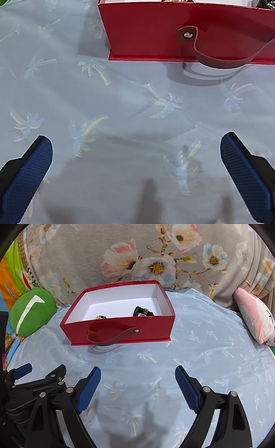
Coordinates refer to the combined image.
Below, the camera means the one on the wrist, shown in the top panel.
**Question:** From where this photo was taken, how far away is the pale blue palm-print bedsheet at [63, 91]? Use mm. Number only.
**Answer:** 259

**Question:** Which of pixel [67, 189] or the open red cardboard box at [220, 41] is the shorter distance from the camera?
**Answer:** pixel [67, 189]

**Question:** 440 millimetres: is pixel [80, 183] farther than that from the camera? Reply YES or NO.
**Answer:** NO

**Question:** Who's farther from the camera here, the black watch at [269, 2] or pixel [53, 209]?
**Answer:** black watch at [269, 2]

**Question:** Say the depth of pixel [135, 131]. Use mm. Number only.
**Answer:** 226

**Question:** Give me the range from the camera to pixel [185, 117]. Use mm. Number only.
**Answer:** 230

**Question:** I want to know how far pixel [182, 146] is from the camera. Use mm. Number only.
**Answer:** 214

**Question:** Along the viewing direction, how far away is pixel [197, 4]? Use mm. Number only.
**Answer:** 189

